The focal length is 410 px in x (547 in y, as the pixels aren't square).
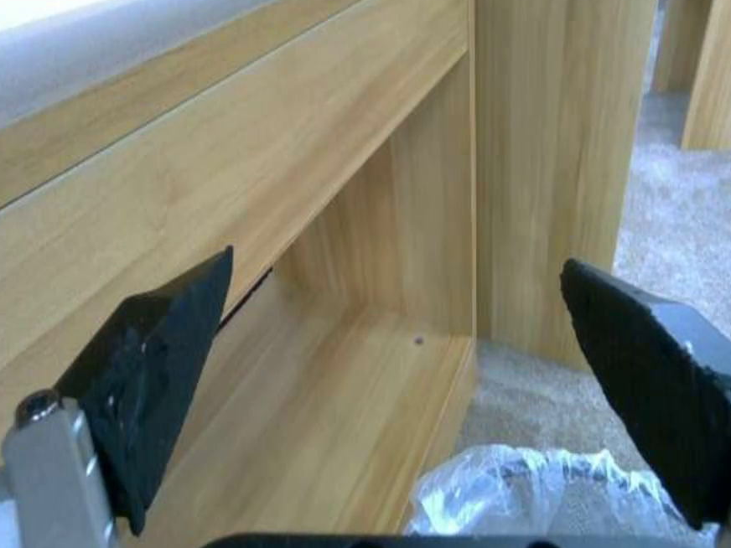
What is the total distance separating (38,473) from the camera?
64 mm

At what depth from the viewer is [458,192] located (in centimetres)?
51.3

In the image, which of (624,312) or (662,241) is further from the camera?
(662,241)

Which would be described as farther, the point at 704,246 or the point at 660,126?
the point at 660,126

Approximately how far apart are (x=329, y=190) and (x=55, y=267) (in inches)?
6.16

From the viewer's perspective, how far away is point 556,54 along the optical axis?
0.477 meters

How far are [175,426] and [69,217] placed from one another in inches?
3.48

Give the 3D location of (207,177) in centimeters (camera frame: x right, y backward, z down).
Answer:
(-7.3, -18.8, -3.4)

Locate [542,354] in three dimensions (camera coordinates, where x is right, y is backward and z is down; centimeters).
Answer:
(29.3, -67.7, 9.9)

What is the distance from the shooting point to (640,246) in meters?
0.811

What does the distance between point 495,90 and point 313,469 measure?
423mm

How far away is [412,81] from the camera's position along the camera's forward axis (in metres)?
0.346

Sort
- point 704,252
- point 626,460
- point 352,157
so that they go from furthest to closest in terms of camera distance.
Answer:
point 704,252
point 626,460
point 352,157

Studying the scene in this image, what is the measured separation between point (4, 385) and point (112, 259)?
0.045m

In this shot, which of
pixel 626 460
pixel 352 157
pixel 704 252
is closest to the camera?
pixel 352 157

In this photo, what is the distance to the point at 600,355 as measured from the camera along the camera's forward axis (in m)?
0.106

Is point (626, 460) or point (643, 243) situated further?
point (643, 243)

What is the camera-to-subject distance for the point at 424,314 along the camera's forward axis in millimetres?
633

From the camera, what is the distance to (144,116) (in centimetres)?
16.1

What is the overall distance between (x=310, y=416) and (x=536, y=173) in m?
0.387

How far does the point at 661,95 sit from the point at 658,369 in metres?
1.494

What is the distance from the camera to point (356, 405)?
53.9 cm

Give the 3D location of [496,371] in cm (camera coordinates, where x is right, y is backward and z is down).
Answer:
(22.0, -68.9, 12.2)
